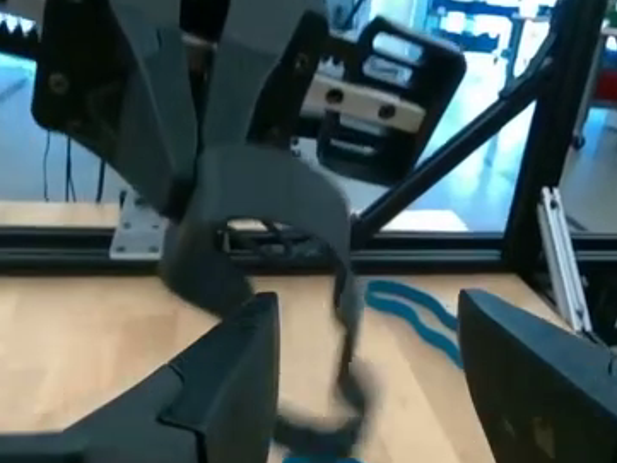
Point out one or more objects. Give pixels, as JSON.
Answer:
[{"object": "dangling band", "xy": [346, 345]}]

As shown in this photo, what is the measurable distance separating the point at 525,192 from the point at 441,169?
107 mm

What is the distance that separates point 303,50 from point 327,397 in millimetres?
311

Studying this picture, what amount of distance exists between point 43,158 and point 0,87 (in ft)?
5.799

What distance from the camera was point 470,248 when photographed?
63.8 cm

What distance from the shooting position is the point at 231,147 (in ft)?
0.351

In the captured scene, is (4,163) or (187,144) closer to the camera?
(187,144)

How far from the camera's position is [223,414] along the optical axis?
0.220ft

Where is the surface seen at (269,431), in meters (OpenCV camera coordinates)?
(-0.006, 0.033, 0.093)

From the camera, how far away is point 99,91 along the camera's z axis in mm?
150

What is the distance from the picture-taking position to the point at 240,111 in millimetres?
123

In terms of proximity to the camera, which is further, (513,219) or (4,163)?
(4,163)

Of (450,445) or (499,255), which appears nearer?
(450,445)

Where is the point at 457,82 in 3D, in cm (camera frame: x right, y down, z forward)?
(5.1, -5.1, 18.9)

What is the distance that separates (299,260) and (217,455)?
0.506 metres

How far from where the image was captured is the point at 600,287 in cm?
64.3

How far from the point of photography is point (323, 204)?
0.368 feet

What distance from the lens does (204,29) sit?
166 mm
